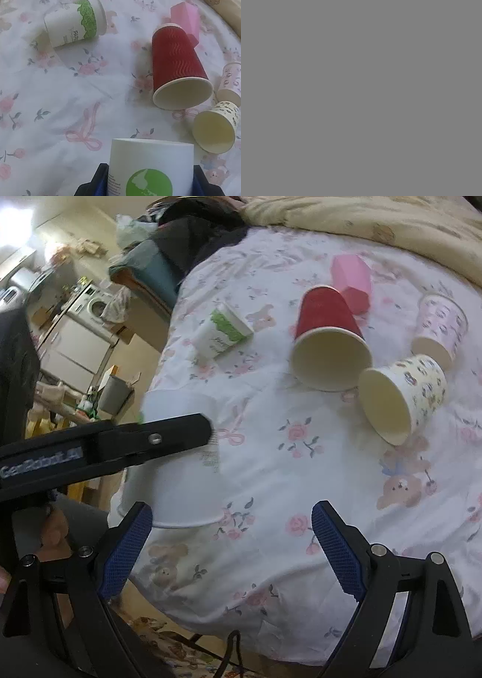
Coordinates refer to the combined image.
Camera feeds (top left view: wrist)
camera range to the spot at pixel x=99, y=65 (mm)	273
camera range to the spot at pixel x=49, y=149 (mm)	201
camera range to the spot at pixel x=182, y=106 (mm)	270
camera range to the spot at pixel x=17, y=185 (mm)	165
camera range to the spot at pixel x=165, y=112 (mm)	273
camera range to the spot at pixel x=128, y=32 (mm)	320
